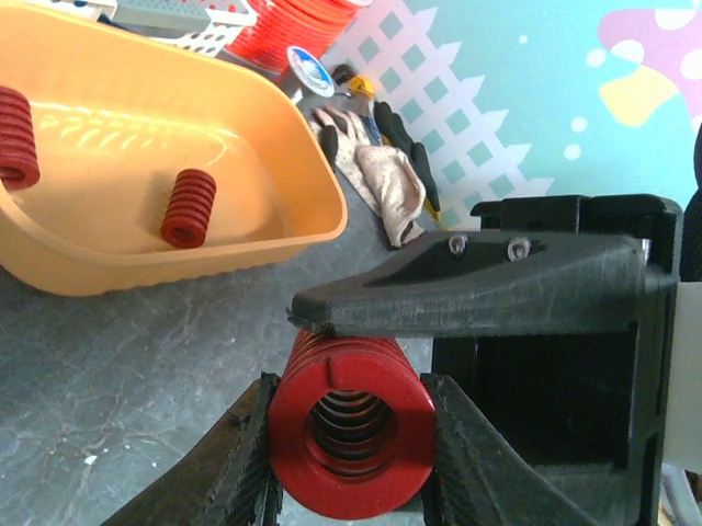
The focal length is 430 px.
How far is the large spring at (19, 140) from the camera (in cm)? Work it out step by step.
True size ≈ 5.5 cm
Opposite edges: (19, 92), (19, 189)
Apparent size = 189 - 92 = 97 px
Distance from the camera = focal length · true size / apparent size = 430 · 5.5 / 97 = 24.4 cm
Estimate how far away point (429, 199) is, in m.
0.668
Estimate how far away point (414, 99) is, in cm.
68.1
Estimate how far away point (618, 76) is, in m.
0.553
